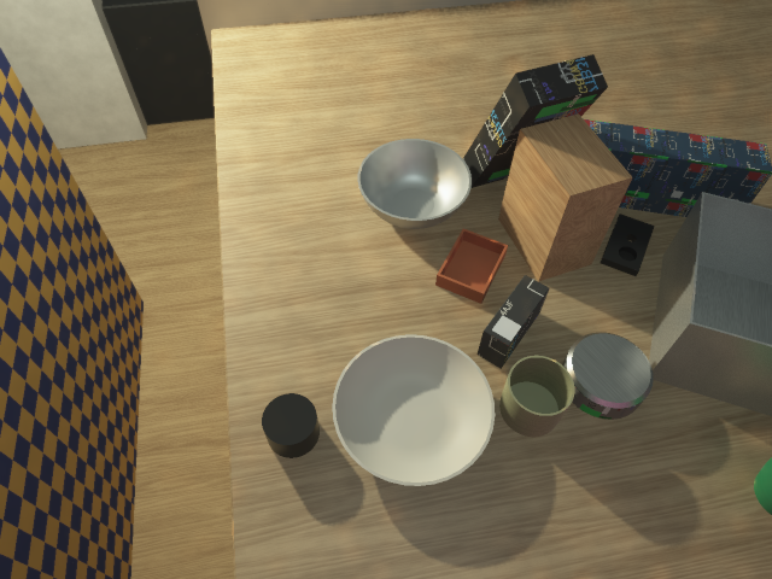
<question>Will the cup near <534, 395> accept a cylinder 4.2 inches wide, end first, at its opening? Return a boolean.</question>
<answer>False</answer>
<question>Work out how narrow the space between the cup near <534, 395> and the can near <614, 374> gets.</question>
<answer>0.4 inches</answer>
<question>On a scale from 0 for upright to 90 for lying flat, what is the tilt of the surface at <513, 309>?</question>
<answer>90°</answer>
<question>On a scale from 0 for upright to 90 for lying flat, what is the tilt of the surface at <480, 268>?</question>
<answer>90°</answer>
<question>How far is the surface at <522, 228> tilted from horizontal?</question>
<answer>90°</answer>
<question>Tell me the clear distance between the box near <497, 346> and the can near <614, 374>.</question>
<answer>1.9 inches</answer>
